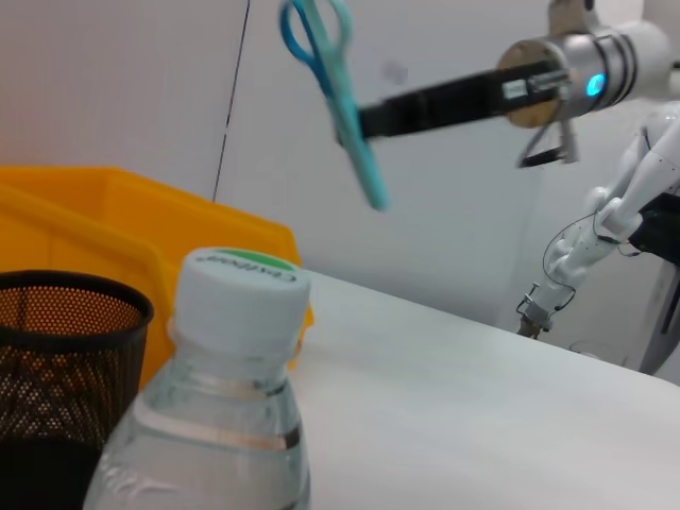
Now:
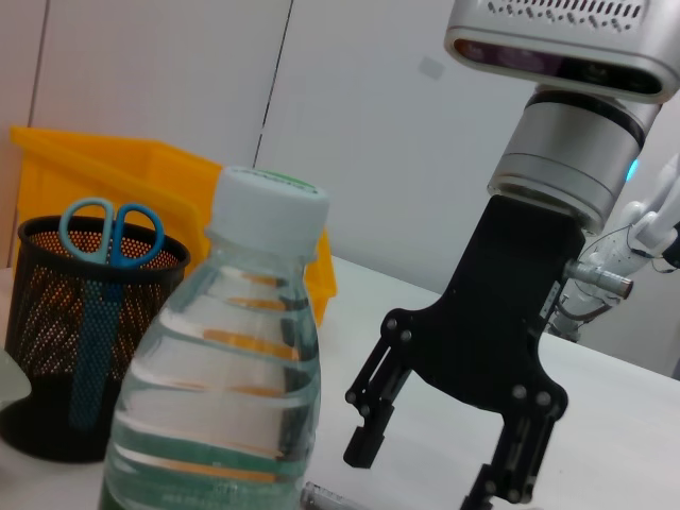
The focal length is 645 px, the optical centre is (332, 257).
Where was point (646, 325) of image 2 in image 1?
[616, 309]
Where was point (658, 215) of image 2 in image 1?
[622, 200]
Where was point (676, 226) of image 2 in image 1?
[640, 211]
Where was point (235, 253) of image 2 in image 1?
[205, 358]
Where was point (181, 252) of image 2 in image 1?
[143, 304]
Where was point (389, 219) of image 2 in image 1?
[360, 228]
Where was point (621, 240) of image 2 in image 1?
[587, 227]
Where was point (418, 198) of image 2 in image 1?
[388, 205]
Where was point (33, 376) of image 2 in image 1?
out of view
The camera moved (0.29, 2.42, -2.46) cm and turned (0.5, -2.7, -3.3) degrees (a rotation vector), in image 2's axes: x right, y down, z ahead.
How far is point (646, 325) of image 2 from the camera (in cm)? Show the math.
Match in image 1: (616, 309)
Lens distortion: small
Corrected for the turn = (616, 309) rotated by (-0.5, 2.7, 3.3) degrees = (650, 333)
Parallax in y = 333 - 325 = 8 px, too small to triangulate
Depth ~ 221.2 cm
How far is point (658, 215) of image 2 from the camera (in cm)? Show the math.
Match in image 1: (622, 200)
Lens distortion: small
Corrected for the turn = (622, 200) rotated by (-0.5, 2.7, 3.3) degrees = (662, 222)
Parallax in y = 222 - 215 = 7 px, too small to triangulate
Depth ~ 179.6 cm
